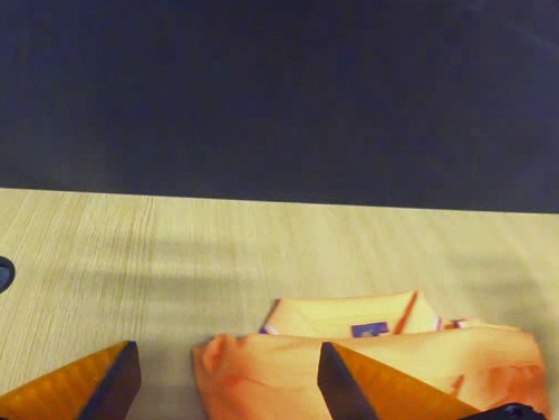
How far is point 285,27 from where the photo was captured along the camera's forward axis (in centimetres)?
25.6

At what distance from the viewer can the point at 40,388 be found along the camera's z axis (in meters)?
0.085

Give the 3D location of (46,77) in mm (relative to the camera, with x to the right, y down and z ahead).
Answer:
(-213, -142, 259)

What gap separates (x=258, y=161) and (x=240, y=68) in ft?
0.418

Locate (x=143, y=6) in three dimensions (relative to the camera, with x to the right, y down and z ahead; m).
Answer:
(-0.102, -0.186, 0.226)

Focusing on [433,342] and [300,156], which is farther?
[300,156]

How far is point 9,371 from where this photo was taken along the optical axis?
0.665ft

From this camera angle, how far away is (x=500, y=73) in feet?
0.990

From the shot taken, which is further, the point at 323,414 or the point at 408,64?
the point at 408,64

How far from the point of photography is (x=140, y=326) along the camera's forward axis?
0.279 m

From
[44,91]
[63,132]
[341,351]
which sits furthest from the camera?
[63,132]

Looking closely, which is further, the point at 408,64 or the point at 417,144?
the point at 417,144

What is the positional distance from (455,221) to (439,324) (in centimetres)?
22.9

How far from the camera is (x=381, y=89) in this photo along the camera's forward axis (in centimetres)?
31.5

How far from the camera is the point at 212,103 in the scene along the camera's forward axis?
315 mm

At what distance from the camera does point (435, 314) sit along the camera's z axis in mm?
342

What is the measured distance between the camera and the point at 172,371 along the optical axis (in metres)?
0.252

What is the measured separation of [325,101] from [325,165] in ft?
0.325

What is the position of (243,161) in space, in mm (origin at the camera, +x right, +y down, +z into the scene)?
(-38, -60, 384)

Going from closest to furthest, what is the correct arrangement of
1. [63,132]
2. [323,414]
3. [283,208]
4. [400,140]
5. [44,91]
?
1. [323,414]
2. [44,91]
3. [63,132]
4. [400,140]
5. [283,208]

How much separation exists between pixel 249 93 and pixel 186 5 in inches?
4.29

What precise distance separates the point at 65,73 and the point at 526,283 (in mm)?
633

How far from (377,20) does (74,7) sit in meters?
0.254
